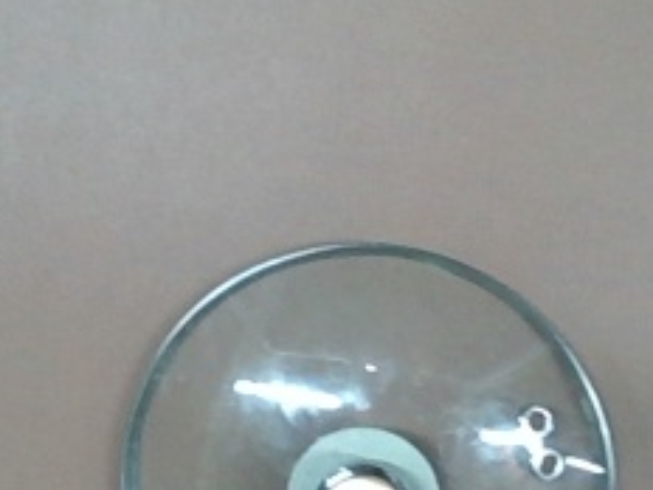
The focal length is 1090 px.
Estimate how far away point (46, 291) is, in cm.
54.8
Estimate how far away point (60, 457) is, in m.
0.56
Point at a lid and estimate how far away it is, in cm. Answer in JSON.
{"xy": [370, 482], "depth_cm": 48.0}
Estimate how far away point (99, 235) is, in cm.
54.3
